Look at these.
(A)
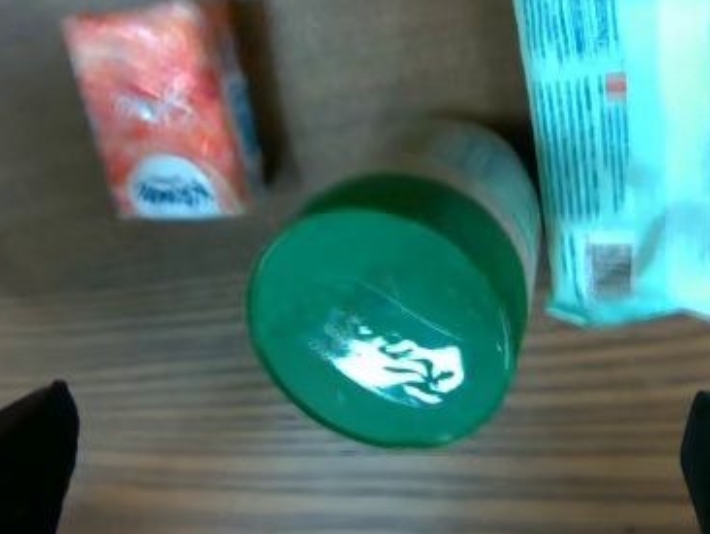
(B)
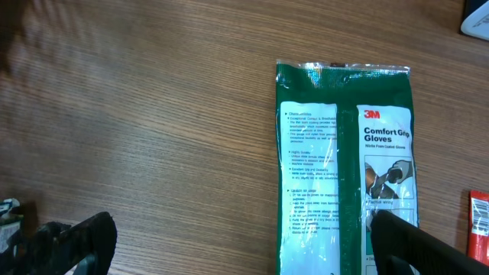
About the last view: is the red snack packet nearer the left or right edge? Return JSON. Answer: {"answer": "right"}
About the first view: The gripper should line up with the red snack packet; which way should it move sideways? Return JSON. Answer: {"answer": "left"}
